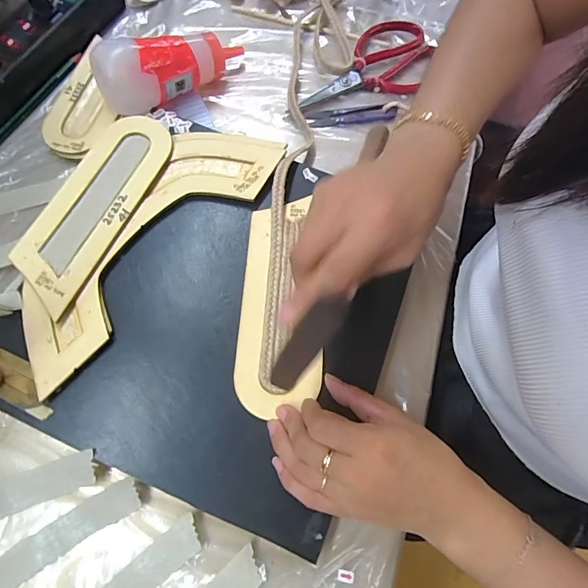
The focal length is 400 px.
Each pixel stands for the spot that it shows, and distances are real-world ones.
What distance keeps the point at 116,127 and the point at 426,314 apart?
1.121ft

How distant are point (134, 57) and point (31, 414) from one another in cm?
32.9

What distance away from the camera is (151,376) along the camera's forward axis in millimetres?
319

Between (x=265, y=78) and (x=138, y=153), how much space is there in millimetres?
177

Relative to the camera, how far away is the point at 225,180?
1.207 feet

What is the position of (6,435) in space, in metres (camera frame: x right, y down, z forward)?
(-0.224, 0.111, 0.314)

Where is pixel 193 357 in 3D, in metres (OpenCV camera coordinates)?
(-0.082, 0.052, 0.328)

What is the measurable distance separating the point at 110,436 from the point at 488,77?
1.238 ft

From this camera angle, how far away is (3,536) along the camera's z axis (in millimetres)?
295

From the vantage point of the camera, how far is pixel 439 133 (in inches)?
10.61

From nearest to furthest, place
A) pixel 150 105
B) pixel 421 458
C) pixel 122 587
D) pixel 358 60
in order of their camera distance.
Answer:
1. pixel 421 458
2. pixel 122 587
3. pixel 150 105
4. pixel 358 60

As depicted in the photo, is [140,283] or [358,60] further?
[358,60]

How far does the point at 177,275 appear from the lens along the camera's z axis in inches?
13.91

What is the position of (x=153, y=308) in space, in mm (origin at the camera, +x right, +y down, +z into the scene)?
(-120, 12, 339)

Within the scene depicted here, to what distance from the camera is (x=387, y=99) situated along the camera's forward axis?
0.439m

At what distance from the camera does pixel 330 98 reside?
1.439 feet

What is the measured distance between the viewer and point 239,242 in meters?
0.366

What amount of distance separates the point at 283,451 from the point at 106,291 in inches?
7.80

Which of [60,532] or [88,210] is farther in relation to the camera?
[88,210]

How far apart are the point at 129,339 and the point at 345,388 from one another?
0.587 feet

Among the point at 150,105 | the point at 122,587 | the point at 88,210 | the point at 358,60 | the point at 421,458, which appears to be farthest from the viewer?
the point at 358,60

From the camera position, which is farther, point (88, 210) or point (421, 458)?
point (88, 210)

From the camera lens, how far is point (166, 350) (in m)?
0.328
